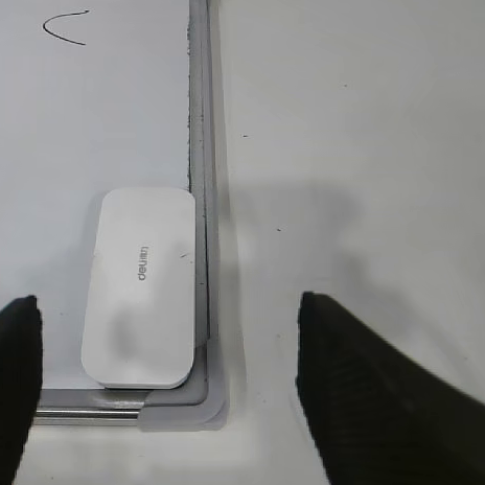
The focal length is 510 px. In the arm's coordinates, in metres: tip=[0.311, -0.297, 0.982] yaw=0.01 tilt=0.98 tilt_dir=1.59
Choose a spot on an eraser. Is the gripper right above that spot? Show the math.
Eraser: pixel (144, 289)
Going straight down, the gripper lands at: (166, 450)
Offset right in the image ≈ -0.012 m
Offset up in the image ≈ 0.079 m
Image right, in the arm's axes = (cos(yaw), sin(yaw)) = (cos(0.01), sin(0.01)) = (1.000, 0.010)
Image up, in the arm's axes = (-sin(yaw), cos(yaw)) = (-0.010, 1.000)
Move = offset right * image right + offset up * image up = -0.012 * (1.000, 0.010) + 0.079 * (-0.010, 1.000) = (-0.013, 0.079) m
Target = tip + move = (0.311, -0.297) + (-0.013, 0.079) = (0.298, -0.218) m
Length of the move = sqrt((-0.013)^2 + 0.079^2) = 0.080 m
Lined up (within 0.02 m)? 0.080 >= 0.02, so no
